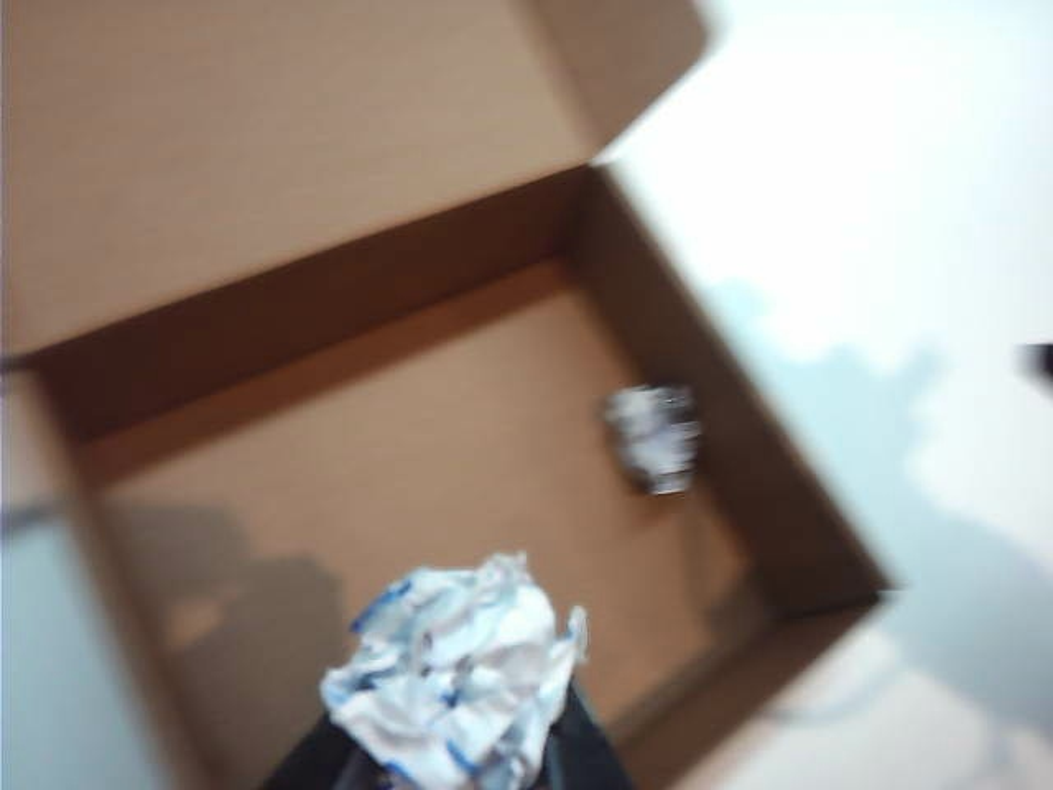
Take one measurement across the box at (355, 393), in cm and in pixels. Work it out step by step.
Real span ≈ 22.8 cm
Endpoints: (46, 393), (754, 393)
Apparent span = 754 - 46 = 708 px
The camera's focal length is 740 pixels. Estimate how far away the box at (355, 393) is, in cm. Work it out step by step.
Distance from the camera = focal length * real span / apparent span = 740 * 22.8 / 708 = 23.8 cm
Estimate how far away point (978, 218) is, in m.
0.414
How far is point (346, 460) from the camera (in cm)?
27.1
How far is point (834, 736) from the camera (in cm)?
28.9
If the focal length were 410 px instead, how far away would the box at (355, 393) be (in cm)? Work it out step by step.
Distance from the camera = focal length * real span / apparent span = 410 * 22.8 / 708 = 13.2 cm
